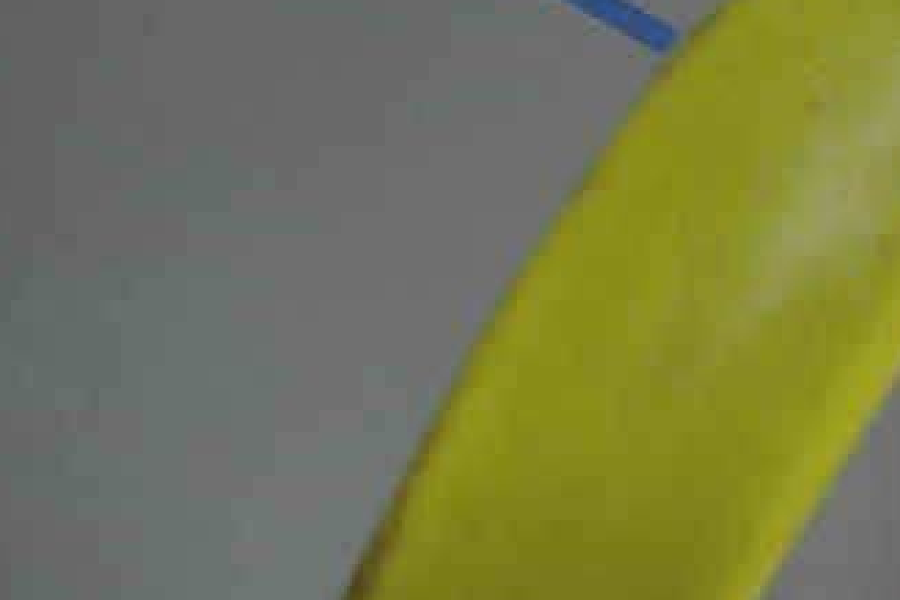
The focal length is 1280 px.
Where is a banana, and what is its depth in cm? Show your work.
Location: (700, 337)
Edge pixels: (471, 359), (803, 524)
Span in pixels = √((803 − 471)² + (524 − 359)²) = 371 px
True span ≈ 3.2 cm
Distance from the camera = focal length × true span / span in pixels = 1280 × 3.2 / 371 = 11.0 cm
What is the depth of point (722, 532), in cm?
10.5
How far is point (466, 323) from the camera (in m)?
0.442
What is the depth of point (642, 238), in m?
0.108
